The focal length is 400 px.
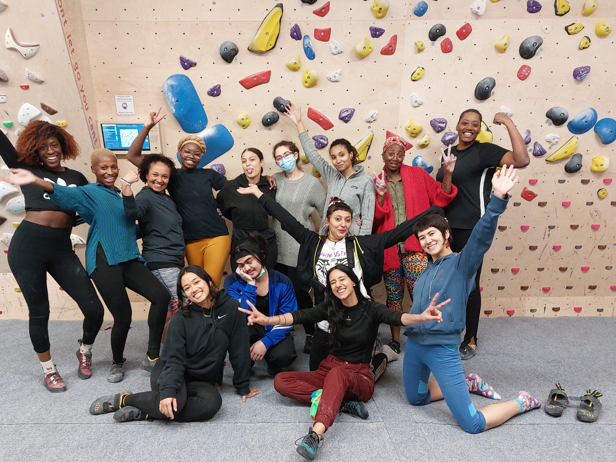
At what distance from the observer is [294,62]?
10.2 ft

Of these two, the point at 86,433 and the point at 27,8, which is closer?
the point at 86,433

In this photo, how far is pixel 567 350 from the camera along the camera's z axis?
302 cm

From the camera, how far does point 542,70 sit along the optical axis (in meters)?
3.23

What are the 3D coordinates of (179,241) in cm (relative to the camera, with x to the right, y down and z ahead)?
(-86, 7, 264)

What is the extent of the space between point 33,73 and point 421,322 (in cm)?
297

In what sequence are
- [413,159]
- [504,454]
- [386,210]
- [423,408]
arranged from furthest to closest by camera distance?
1. [413,159]
2. [386,210]
3. [423,408]
4. [504,454]

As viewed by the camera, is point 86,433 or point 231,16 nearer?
point 86,433

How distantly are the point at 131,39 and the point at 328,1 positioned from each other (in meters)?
1.52

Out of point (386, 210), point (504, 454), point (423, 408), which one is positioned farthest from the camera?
point (386, 210)

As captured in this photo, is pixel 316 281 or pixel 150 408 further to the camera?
pixel 316 281

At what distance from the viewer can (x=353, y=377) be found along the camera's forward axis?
217 centimetres

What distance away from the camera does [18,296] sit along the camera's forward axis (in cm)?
331

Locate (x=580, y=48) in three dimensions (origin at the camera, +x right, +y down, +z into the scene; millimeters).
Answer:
(2082, -1395, 3213)

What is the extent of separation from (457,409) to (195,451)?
4.28ft

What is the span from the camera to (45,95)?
2.78 m

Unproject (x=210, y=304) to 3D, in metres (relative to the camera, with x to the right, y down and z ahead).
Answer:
(-0.54, 0.41, 2.18)

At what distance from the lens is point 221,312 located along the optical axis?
2214 millimetres

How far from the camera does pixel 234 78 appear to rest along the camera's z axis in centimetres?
313

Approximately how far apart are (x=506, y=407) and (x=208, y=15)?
3221 mm

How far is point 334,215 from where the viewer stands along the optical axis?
8.01ft

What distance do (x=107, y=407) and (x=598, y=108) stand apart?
4099 mm

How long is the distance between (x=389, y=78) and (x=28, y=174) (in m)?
2.57
